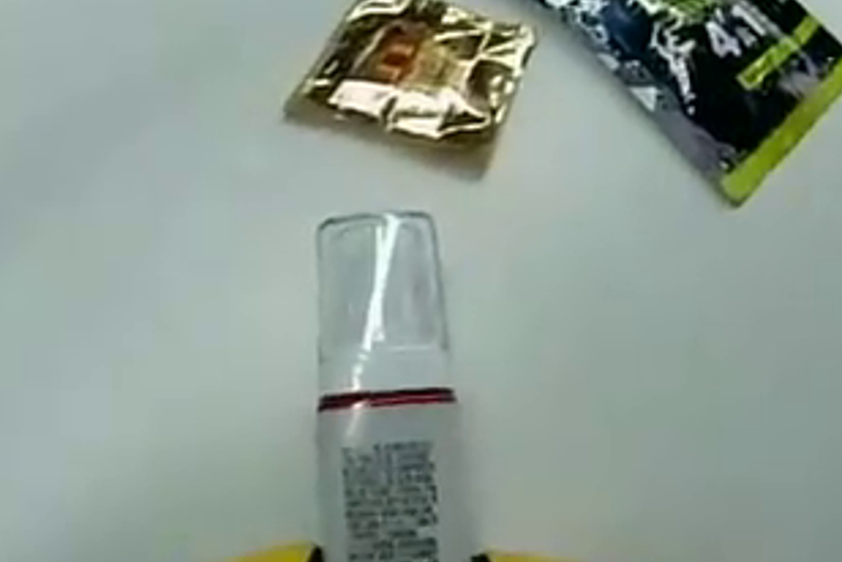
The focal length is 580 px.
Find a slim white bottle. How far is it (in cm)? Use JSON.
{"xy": [380, 350], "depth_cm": 11.5}
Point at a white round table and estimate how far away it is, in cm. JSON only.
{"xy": [47, 320], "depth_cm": 15.1}
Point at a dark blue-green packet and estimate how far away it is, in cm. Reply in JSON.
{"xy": [671, 20], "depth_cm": 17.6}
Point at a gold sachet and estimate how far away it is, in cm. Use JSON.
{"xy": [412, 61], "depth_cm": 17.4}
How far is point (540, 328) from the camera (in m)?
0.144
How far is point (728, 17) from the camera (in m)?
0.177
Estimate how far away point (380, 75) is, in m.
0.172
